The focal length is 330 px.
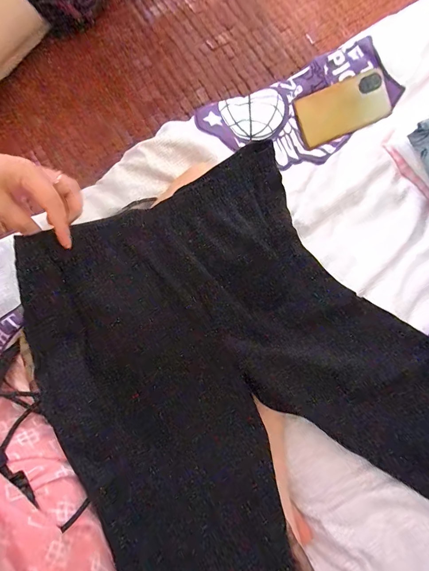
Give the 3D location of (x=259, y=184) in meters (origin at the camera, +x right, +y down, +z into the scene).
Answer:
(0.056, -0.126, 0.411)

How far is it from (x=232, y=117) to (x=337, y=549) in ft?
1.999

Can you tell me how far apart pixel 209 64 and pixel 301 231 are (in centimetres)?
34.8

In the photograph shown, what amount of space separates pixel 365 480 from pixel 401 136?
1.638ft

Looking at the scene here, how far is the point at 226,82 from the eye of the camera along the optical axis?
1.903 feet

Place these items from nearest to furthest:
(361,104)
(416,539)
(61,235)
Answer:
(61,235) < (416,539) < (361,104)

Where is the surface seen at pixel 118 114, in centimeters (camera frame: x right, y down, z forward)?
(-16.5, -29.3, 56.6)

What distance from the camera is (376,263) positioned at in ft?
1.610

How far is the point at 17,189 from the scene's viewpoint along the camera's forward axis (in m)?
0.313

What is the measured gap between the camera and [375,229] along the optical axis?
0.500 m

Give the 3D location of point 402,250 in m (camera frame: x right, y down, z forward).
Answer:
(0.280, -0.052, 0.494)

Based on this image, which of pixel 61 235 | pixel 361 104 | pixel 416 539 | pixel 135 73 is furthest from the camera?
pixel 135 73

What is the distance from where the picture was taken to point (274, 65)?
0.585 metres

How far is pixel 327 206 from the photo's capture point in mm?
499

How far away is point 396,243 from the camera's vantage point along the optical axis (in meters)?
0.496

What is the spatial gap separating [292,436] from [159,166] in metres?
0.420

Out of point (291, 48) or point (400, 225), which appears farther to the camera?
point (291, 48)

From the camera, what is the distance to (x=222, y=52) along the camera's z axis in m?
0.584

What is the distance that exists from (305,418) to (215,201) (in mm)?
314

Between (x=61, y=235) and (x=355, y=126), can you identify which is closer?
(x=61, y=235)

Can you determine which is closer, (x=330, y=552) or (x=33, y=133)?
(x=330, y=552)

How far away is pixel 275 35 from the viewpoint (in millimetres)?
589

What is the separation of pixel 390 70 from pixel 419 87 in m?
0.056
